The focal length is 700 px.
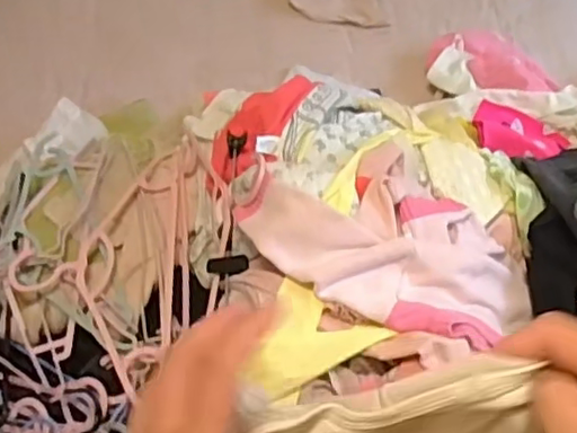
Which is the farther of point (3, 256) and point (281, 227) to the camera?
point (3, 256)

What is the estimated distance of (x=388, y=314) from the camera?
0.74 m

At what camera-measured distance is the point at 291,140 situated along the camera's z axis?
2.851 feet

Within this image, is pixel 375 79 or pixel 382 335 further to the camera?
pixel 375 79

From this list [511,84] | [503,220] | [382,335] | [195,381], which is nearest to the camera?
[195,381]

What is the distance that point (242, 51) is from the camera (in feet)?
4.75

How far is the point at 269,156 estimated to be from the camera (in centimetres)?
85.6

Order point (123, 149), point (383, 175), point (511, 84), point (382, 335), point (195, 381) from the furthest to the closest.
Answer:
point (511, 84), point (123, 149), point (383, 175), point (382, 335), point (195, 381)

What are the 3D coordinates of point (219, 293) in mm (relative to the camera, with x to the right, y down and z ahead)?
(-81, 90, 838)

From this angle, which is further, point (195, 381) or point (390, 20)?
point (390, 20)

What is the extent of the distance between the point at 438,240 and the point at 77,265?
18.28 inches

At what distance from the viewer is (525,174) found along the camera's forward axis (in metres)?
0.96

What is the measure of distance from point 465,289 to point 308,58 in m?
0.76

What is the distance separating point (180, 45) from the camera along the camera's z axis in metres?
1.47

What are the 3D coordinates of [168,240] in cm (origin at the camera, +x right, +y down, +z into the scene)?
(-16.0, 3.2, 95.3)

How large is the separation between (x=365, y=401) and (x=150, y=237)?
0.63 metres

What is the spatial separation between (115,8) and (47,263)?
0.79 metres

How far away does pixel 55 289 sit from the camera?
0.92 m

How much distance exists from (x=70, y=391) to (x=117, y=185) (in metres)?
0.29

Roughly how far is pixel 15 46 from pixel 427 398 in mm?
1356

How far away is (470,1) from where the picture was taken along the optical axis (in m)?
1.47

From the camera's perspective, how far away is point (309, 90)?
0.94m

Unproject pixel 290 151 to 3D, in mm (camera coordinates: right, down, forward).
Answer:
(3, -81, 863)
